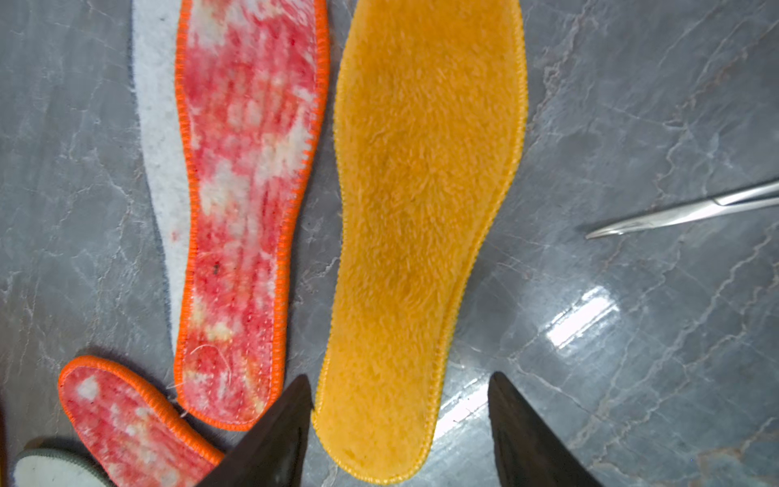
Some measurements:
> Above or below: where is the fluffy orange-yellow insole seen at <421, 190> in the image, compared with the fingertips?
above
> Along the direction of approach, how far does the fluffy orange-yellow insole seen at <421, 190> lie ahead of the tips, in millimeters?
48 millimeters
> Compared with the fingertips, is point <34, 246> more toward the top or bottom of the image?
top
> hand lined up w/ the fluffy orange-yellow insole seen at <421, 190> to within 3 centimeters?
no
